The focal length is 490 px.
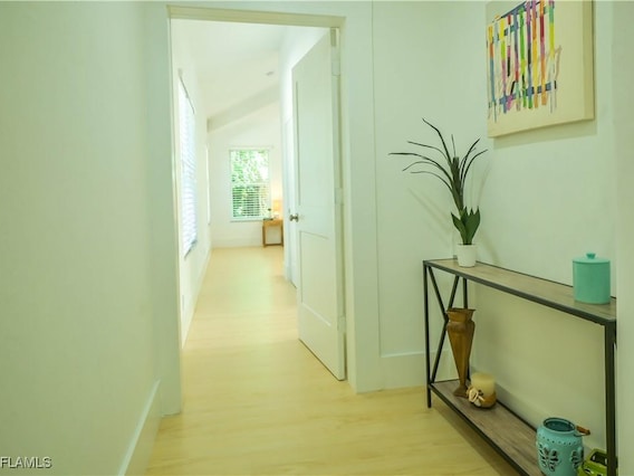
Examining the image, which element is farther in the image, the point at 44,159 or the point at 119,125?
the point at 119,125

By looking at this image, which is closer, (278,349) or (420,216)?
(420,216)

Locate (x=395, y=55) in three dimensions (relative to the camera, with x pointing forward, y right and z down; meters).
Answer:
(2.62, 0.43, -0.99)

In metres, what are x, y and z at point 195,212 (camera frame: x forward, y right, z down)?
(6.17, -1.52, -0.32)

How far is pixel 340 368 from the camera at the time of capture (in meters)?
2.85

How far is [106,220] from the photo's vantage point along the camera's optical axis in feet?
5.17

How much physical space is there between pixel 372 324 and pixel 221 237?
8977 millimetres

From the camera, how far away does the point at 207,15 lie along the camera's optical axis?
2.49 m

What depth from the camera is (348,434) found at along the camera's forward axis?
2.22m

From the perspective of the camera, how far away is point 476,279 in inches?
80.7

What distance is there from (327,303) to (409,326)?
1.82ft

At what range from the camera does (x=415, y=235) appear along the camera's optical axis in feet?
8.81

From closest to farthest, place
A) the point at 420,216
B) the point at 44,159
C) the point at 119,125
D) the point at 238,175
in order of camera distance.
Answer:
1. the point at 44,159
2. the point at 119,125
3. the point at 420,216
4. the point at 238,175

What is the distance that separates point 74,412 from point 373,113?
1.99m

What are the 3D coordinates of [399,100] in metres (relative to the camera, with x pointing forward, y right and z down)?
(2.63, 0.45, -0.75)

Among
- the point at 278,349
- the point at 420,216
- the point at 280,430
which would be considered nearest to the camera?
the point at 280,430

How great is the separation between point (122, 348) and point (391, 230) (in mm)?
1499

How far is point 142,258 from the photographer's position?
2.17 m

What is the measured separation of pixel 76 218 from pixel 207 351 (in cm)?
238

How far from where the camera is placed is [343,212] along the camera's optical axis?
279 centimetres

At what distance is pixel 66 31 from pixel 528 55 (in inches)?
65.2

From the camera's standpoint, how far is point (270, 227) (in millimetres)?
11256

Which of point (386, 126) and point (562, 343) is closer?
point (562, 343)
